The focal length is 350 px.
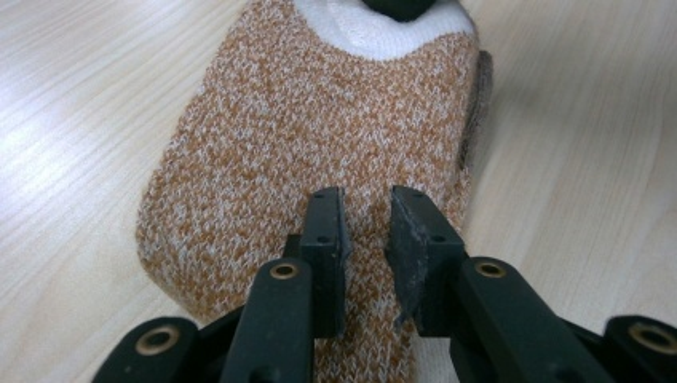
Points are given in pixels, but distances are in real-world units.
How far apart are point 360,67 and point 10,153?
0.599 feet

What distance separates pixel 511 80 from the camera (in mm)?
198

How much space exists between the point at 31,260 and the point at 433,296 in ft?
0.545

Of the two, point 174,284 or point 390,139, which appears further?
point 390,139

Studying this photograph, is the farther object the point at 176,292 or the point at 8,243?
the point at 8,243

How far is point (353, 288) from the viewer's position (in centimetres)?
9.5

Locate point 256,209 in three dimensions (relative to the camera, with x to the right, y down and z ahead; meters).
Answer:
(-0.026, 0.006, 0.110)

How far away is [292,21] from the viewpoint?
0.522ft

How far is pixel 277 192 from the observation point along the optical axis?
0.115m

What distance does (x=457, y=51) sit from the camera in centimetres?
14.6

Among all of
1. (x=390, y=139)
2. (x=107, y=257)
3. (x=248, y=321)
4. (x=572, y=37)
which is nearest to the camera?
(x=248, y=321)

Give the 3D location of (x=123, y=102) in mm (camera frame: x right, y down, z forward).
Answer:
(-121, -50, 194)

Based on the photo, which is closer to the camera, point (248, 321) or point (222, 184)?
point (248, 321)

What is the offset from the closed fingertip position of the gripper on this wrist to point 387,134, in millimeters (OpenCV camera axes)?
(8, -28, 9)

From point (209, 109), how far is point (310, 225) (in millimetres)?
71

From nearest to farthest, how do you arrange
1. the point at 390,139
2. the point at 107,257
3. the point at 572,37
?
the point at 390,139, the point at 107,257, the point at 572,37

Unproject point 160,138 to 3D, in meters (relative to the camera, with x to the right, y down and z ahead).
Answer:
(-0.093, -0.028, 0.180)

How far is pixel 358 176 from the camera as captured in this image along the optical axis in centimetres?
11.7

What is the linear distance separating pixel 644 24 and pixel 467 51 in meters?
0.168

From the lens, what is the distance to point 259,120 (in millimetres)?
129

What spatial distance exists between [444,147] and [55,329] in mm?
161

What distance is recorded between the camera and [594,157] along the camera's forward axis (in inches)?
6.62

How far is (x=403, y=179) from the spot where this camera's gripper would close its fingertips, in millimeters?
17

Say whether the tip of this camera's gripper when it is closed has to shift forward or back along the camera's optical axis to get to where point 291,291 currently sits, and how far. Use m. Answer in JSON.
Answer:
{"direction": "back", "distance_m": 0.049}

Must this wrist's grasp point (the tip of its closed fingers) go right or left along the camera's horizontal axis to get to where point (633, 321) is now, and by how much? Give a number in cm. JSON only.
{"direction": "right", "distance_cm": 4.1}

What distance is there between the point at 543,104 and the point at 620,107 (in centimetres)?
4.0

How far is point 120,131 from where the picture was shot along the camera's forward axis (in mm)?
183
